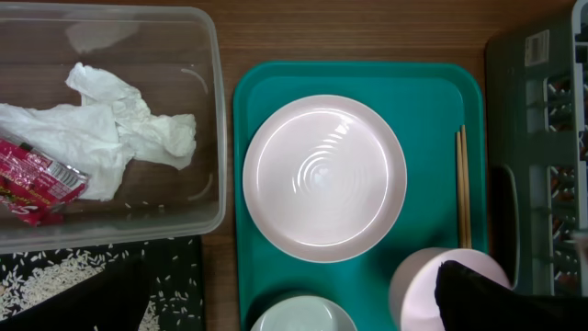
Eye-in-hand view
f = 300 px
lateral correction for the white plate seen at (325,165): right
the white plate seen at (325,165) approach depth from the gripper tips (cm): 24.2
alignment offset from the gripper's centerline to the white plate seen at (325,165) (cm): right by 3.6; down by 8.0
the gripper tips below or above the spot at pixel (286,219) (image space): below
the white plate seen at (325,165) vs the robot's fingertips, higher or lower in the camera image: higher
